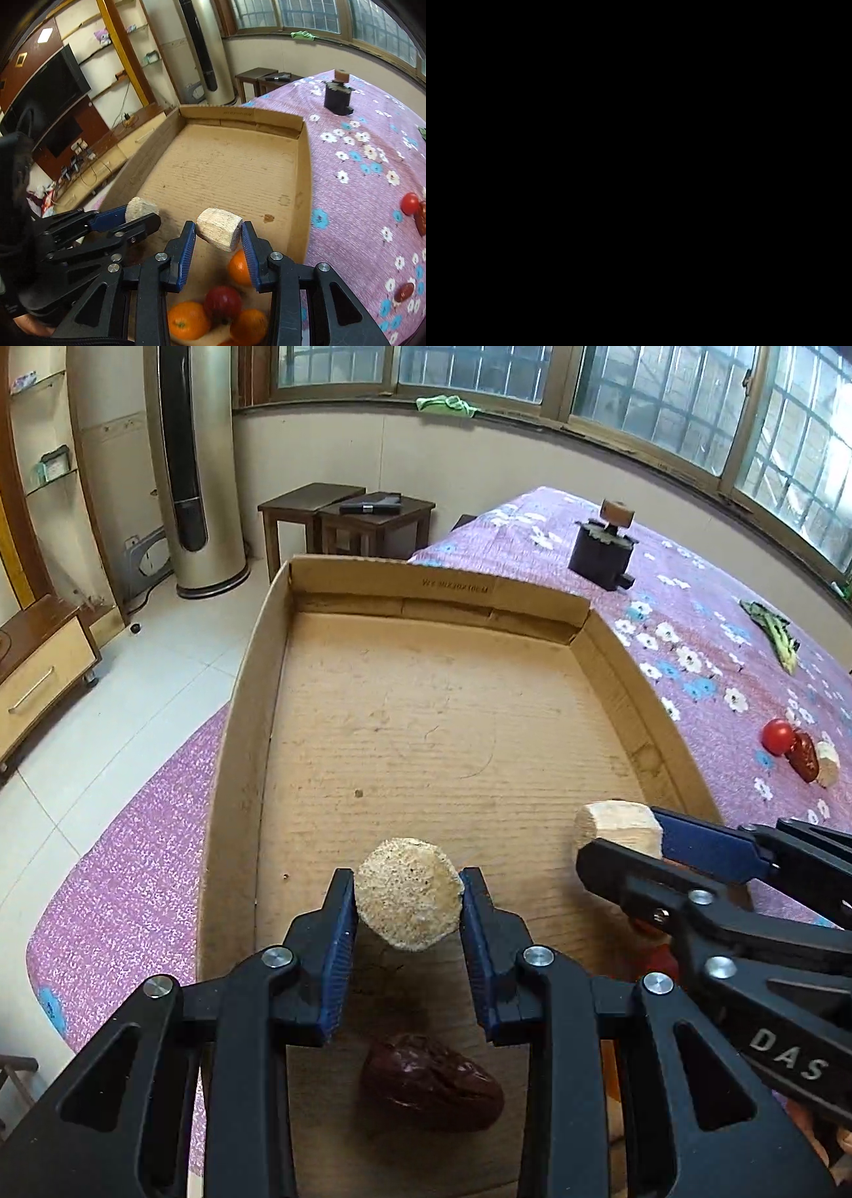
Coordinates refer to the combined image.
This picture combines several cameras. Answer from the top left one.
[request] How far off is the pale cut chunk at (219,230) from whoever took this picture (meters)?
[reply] 0.113 m from the camera.
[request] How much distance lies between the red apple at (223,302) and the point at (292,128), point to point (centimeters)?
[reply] That's roughly 22.6 cm.
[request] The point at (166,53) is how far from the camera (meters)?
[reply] About 1.359 m.
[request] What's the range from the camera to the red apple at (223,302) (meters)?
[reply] About 0.096 m from the camera.
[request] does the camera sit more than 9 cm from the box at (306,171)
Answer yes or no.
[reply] Yes.
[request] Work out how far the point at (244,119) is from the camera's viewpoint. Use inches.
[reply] About 9.1 in.
